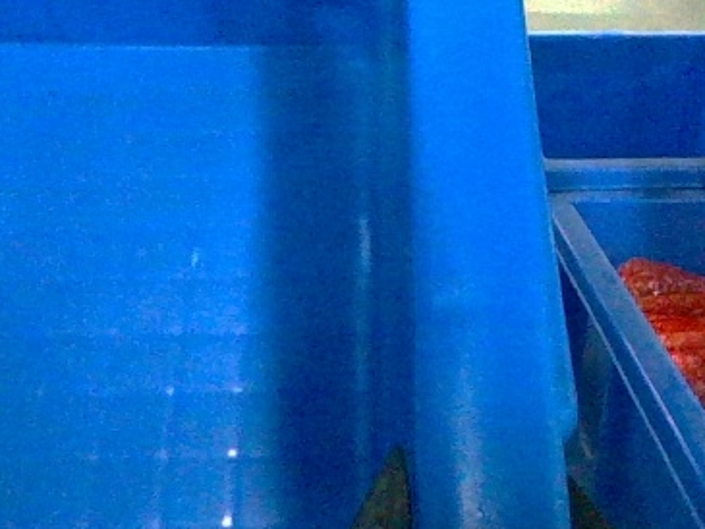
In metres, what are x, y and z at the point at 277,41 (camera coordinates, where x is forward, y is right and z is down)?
(0.316, -0.030, -0.089)

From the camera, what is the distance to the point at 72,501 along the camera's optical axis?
0.788 feet

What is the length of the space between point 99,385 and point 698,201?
1.252 feet

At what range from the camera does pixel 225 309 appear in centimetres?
27.2

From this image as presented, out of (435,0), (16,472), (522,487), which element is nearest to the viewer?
(522,487)

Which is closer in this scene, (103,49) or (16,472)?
(16,472)

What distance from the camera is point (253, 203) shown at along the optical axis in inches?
11.44

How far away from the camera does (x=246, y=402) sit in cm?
25.5

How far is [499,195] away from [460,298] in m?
0.015

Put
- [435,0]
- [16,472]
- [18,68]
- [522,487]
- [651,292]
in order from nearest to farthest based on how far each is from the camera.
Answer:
[522,487]
[435,0]
[16,472]
[18,68]
[651,292]

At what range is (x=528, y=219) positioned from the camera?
95 mm

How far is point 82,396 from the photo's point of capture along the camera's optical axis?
0.257 m

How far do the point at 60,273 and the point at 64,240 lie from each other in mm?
13

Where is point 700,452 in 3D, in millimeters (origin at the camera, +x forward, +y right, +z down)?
(265, 123, 67)

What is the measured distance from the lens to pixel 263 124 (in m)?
0.305

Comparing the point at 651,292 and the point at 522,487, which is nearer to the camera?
the point at 522,487

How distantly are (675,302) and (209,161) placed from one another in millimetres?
298

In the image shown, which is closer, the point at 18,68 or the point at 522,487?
the point at 522,487

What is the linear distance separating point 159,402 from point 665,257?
361 mm

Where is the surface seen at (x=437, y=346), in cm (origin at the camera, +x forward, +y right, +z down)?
(8.7, 1.0, 0.9)

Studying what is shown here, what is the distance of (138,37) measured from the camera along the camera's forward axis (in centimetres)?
31.7

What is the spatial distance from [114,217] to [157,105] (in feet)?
0.167

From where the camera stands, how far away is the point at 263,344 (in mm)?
265
